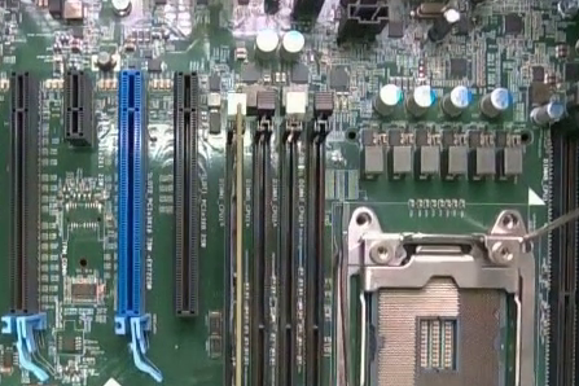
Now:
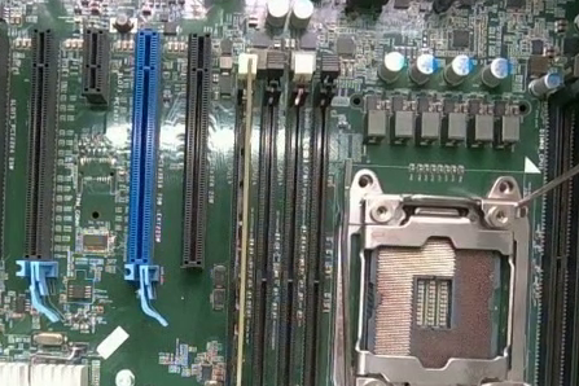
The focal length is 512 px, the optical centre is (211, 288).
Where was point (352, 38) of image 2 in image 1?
[346, 69]
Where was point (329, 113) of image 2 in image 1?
[324, 150]
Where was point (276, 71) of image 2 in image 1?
[267, 111]
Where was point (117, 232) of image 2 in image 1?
[106, 280]
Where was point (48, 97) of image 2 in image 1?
[29, 144]
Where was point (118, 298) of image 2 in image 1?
[110, 349]
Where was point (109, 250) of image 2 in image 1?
[99, 299]
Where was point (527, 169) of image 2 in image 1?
[531, 201]
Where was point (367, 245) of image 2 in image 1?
[367, 287]
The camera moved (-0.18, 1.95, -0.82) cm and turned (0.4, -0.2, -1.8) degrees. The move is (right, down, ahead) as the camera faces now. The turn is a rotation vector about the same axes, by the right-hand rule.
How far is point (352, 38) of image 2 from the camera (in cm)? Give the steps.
Match in image 1: (346, 69)
Lens distortion: small
Without the rotation = (346, 69) rotated by (-0.4, 0.2, 1.8) degrees = (354, 77)
Disparity in y = 77 − 38 = 39 px
Pixels from centre = 77 − 288 = -211 px
Depth = (focal length × move down − pixels from centre × move ahead) ÷ disparity = (512 × 1.95 − (-211) × (-0.82)) ÷ 39 = (998.4 − 173.02) ÷ 39 = 825.38 ÷ 39 = 21.2 cm
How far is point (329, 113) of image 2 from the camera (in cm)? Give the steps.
Match in image 1: (324, 150)
Lens distortion: small
Without the rotation = (324, 150) rotated by (-0.4, 0.2, 1.8) degrees = (330, 157)
Disparity in y = 157 − 113 = 44 px
Pixels from centre = 157 − 288 = -131 px
Depth = (focal length × move down − pixels from centre × move ahead) ÷ disparity = (512 × 1.95 − (-131) × (-0.82)) ÷ 44 = (998.4 − 107.42) ÷ 44 = 890.98 ÷ 44 = 20.2 cm
